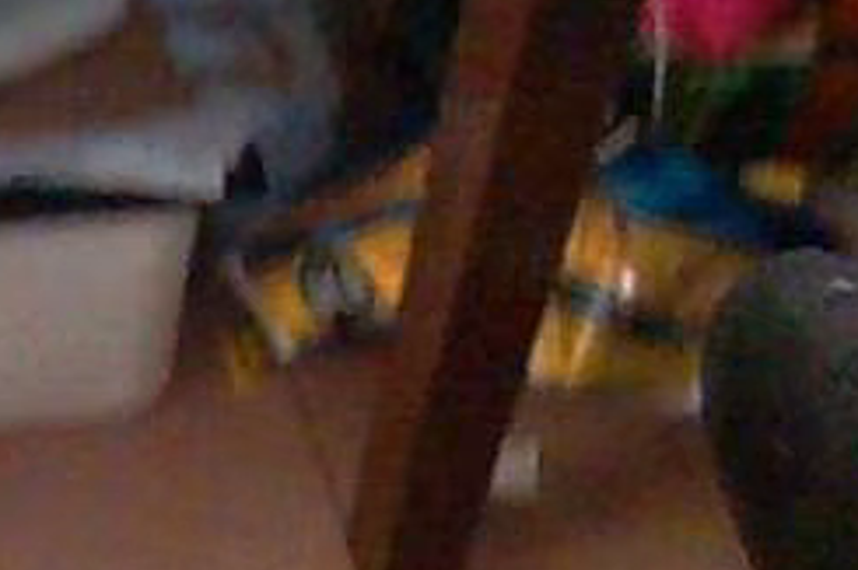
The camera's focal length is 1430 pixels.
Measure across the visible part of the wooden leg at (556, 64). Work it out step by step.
Real span ~ 7.3 cm
Edges: (459, 34), (613, 82)
Span in pixels = sqrt((613 - 459)**2 + (82 - 34)**2) = 161 px
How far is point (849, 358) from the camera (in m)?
0.085
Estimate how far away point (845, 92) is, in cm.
101.6
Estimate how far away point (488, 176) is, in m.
0.674
